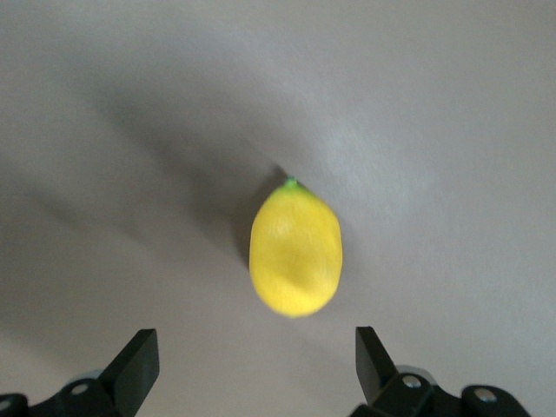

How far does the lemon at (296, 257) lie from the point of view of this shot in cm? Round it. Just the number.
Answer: 20
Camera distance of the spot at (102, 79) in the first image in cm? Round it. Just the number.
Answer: 23
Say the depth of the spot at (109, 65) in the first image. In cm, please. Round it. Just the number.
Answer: 22
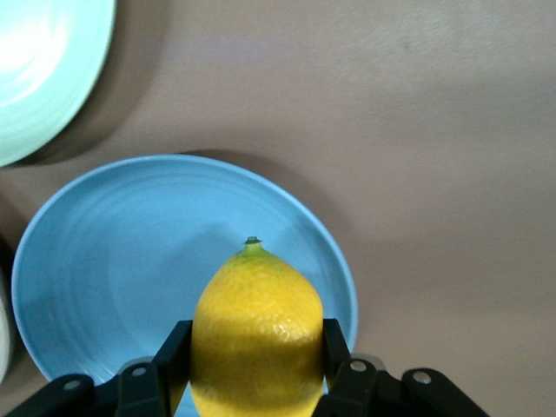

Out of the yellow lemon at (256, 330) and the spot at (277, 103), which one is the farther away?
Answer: spot at (277, 103)
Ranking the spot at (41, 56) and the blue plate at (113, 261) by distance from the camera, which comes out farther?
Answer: blue plate at (113, 261)
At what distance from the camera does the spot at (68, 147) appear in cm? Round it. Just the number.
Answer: 19
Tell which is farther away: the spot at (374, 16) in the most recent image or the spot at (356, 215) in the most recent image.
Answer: spot at (356, 215) in the most recent image
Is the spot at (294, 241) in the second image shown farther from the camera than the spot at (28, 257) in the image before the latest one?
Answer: no
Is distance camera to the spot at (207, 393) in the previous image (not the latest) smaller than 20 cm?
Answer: no
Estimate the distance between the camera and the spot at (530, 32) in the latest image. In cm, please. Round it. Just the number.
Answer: 17
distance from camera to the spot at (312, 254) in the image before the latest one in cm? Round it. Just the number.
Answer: 20
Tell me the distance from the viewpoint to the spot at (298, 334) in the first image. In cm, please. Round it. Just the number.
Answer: 27
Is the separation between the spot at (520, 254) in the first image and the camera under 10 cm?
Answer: no
